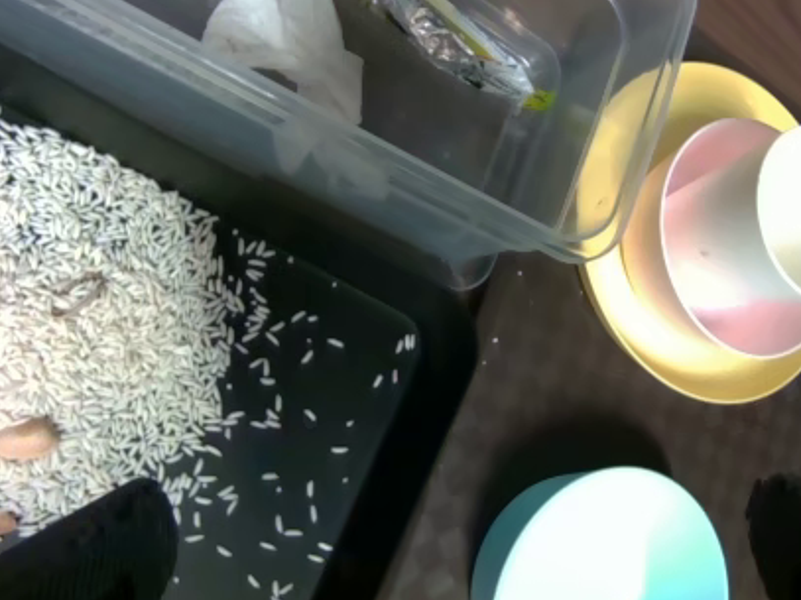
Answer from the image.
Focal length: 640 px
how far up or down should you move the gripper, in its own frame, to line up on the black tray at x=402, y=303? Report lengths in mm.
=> 62 millimeters down
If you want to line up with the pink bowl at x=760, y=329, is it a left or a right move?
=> Right
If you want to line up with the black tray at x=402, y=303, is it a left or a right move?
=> Left
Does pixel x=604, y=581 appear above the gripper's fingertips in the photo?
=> No
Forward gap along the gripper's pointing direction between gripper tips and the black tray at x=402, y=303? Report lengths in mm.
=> 184 millimeters
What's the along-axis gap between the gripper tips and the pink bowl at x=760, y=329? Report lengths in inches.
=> 7.9 inches
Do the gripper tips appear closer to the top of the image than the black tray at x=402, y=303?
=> No
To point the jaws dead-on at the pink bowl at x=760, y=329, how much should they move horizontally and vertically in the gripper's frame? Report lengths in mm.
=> 149 millimeters right, 84 millimeters down
